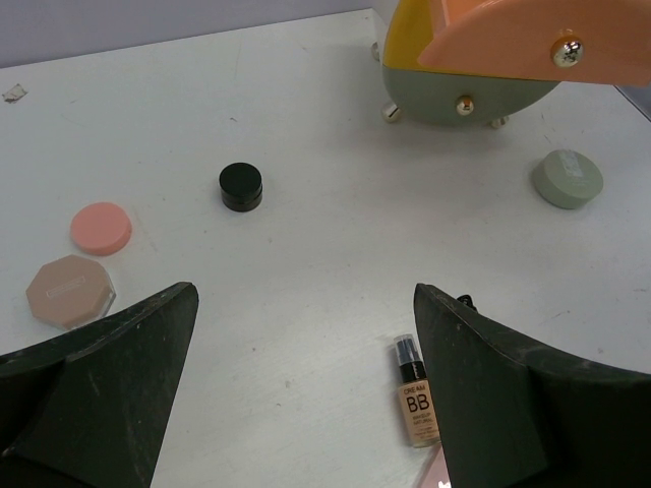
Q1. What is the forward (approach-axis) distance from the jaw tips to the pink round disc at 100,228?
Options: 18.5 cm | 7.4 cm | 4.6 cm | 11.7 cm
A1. 18.5 cm

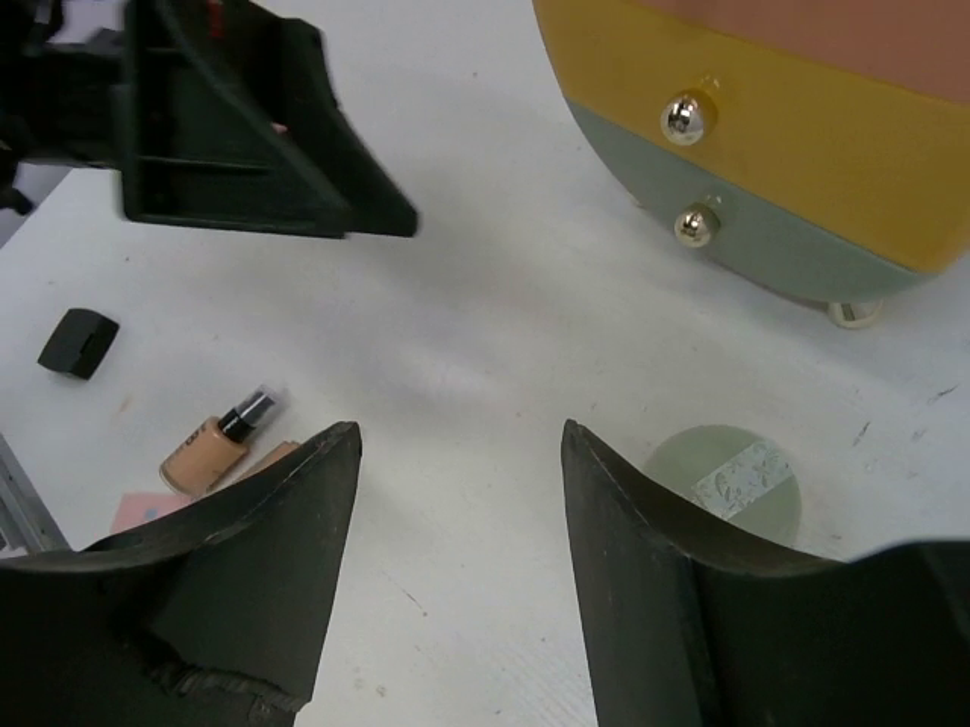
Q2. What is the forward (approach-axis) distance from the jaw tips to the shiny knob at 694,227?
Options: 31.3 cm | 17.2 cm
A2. 17.2 cm

